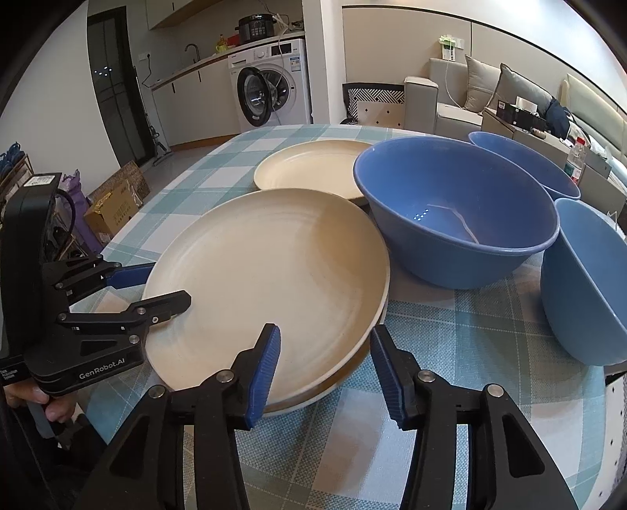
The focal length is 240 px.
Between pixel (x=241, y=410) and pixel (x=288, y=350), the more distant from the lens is pixel (x=288, y=350).
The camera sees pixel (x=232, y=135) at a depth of 1.833 meters.
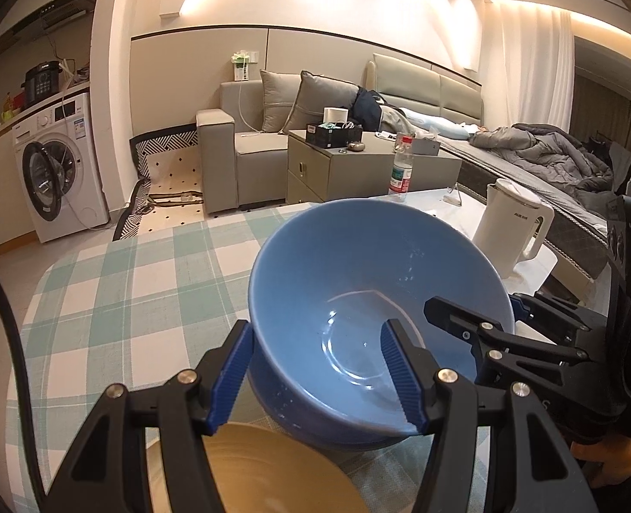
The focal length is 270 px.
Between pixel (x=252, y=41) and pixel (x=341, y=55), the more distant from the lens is pixel (x=341, y=55).
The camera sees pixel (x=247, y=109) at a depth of 1.634 meters.
